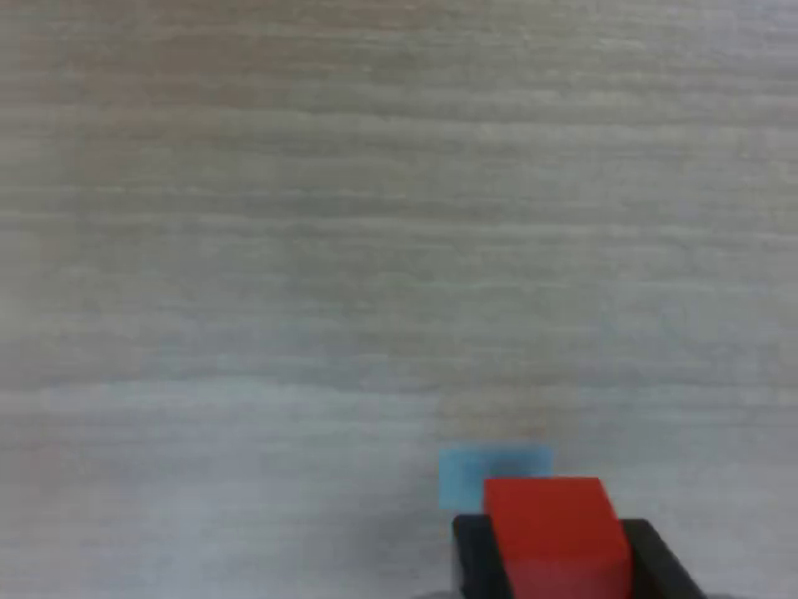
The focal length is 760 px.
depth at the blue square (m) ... 0.18
